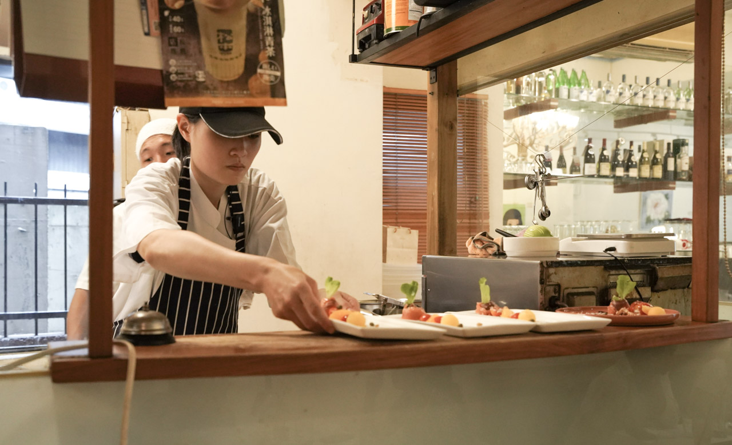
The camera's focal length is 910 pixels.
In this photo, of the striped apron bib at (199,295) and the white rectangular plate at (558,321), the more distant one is the striped apron bib.
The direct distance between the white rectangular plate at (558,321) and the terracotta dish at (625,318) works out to 0.21 metres.
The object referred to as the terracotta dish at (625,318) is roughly 0.26 metres long.
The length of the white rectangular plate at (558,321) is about 0.31 metres.
